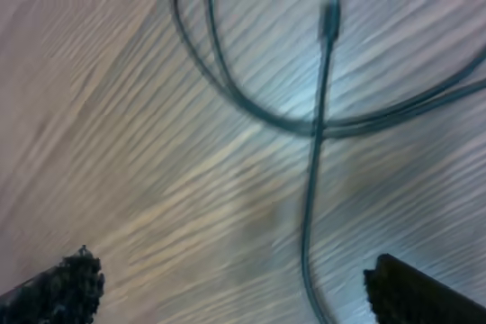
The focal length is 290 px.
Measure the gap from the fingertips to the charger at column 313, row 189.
0.112 m.

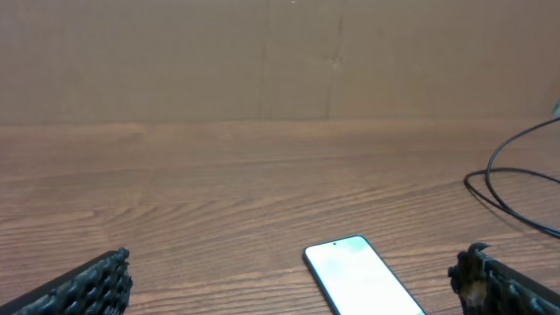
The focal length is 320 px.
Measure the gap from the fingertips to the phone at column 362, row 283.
0.241 m.

